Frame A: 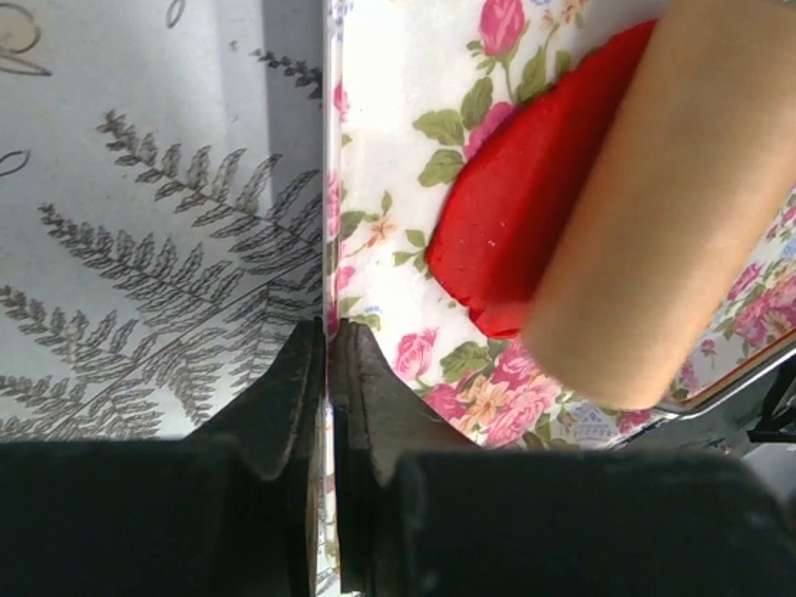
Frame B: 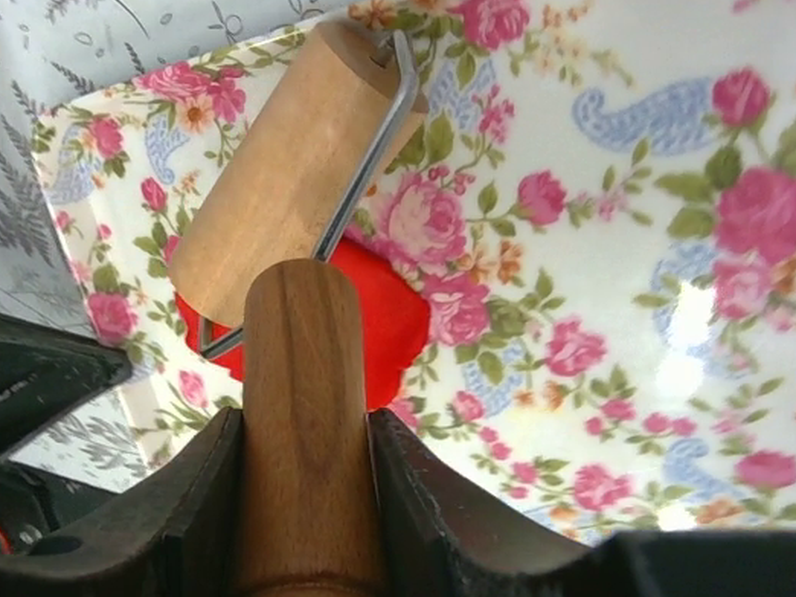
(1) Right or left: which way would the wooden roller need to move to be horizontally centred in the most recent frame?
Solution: right
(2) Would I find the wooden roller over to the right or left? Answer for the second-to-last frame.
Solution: right
